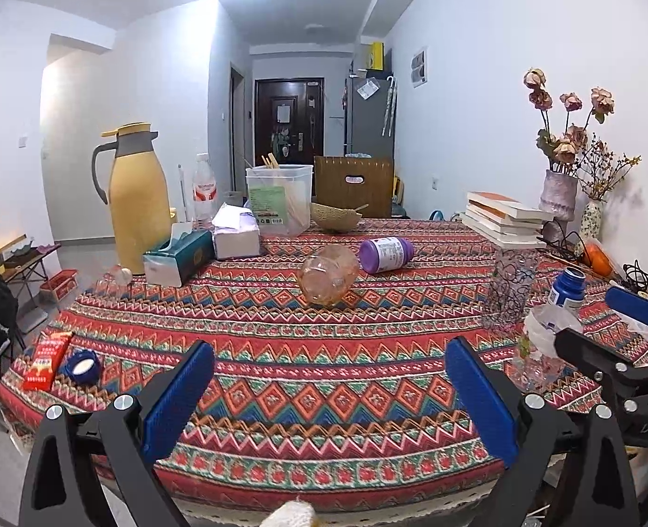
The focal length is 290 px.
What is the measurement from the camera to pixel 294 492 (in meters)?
0.18

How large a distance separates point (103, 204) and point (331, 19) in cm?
364.6

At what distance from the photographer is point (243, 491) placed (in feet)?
0.57

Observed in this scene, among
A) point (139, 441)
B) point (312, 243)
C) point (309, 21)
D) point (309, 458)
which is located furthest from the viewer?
point (309, 21)

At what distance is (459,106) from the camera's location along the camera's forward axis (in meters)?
1.51

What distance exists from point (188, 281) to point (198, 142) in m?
2.55

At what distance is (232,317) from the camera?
0.41 metres

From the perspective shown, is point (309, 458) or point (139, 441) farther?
point (309, 458)

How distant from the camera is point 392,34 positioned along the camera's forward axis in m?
2.58

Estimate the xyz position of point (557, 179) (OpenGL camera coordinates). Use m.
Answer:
(0.723, 0.259, -0.644)

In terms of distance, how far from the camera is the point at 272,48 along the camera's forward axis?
365.5cm

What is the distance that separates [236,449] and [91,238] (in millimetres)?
3851

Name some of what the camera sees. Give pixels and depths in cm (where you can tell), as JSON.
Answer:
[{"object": "plastic tub", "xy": [276, 199], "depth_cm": 69.4}, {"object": "purple jar", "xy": [385, 254], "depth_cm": 51.4}, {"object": "amber glass cup", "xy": [329, 274]}, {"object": "table", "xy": [308, 358], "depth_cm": 33.0}, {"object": "yellow thermos", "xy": [136, 199], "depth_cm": 47.0}, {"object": "patterned glass", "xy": [509, 290]}]

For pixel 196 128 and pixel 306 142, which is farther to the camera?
pixel 306 142

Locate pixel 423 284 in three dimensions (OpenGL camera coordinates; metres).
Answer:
(0.180, -0.038, -0.502)

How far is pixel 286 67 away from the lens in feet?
13.35

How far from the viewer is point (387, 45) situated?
282.2 cm

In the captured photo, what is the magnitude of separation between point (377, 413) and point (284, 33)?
462.3cm
